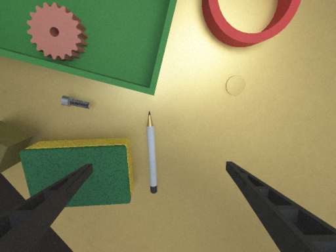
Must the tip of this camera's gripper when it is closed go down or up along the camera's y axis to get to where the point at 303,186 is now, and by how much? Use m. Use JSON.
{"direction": "down", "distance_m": 0.057}

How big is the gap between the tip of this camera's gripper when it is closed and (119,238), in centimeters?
19.2

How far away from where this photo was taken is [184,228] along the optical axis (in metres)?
0.26

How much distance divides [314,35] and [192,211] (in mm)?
271

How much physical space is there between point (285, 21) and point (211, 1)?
79 mm

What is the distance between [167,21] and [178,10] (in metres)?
0.04

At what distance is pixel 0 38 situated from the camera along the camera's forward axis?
0.18 m

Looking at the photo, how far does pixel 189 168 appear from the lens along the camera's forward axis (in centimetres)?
23.7

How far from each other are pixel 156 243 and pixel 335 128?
0.30 metres

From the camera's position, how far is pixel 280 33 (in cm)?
20.1

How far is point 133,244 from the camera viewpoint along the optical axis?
0.26 m

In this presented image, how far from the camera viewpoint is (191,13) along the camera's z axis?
0.19 meters

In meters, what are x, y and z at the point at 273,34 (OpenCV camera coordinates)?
(0.107, -0.093, 0.178)

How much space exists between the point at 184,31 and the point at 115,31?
0.08m

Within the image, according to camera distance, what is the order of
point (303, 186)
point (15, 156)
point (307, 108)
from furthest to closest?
point (303, 186)
point (307, 108)
point (15, 156)

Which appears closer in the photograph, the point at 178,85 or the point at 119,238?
the point at 178,85

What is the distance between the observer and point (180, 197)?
248 mm

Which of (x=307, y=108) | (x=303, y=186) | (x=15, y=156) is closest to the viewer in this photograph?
(x=15, y=156)

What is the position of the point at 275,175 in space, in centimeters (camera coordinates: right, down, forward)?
(15.2, 6.9, 24.7)

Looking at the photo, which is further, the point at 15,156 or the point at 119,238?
the point at 119,238

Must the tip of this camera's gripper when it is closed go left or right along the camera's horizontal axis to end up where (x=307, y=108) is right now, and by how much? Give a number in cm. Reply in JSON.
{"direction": "right", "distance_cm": 18.7}

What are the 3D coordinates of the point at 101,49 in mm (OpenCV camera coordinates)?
(-73, -84, 192)

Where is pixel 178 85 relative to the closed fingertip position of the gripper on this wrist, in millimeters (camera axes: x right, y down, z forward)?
(19, -80, 71)

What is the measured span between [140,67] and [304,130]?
0.23 meters

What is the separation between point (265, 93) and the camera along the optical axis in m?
0.22

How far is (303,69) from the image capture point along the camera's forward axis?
0.698 feet

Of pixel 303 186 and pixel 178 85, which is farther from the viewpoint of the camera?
pixel 303 186
